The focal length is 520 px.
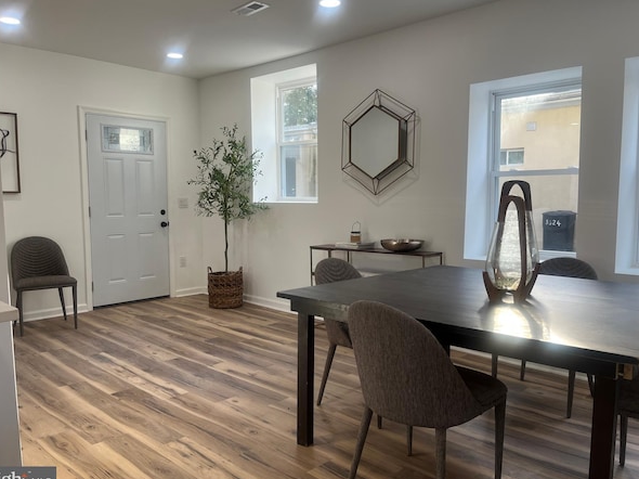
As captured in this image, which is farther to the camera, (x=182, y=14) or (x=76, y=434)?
(x=182, y=14)

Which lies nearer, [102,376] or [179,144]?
[102,376]

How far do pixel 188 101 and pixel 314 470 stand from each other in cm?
487

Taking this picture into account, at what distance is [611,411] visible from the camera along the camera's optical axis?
1452 mm

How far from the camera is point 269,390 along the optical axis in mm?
3162

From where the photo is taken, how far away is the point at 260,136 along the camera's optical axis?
5.57 metres

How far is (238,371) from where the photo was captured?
11.6 ft

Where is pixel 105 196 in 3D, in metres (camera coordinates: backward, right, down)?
(-5.40, -2.24, -0.45)

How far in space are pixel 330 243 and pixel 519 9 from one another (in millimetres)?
2429

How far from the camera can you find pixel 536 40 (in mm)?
3429

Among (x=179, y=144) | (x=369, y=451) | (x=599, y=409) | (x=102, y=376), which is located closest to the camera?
(x=599, y=409)

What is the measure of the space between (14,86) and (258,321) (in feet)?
10.2

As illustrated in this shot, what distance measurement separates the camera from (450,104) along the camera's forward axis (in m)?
3.89

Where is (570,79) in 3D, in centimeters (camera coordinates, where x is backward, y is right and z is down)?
(-352, 171, -109)

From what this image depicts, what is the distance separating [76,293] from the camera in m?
4.66

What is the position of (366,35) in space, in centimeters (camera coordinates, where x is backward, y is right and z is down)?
(-434, 40, -172)

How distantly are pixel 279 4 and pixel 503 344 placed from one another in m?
2.98

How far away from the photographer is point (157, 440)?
99.2 inches

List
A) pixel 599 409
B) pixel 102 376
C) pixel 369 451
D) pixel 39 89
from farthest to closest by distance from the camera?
pixel 39 89 > pixel 102 376 > pixel 369 451 > pixel 599 409

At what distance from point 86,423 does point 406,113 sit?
3114mm

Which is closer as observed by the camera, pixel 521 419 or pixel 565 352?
pixel 565 352

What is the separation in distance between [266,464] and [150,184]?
4.16 m

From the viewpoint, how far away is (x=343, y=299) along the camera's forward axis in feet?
6.94
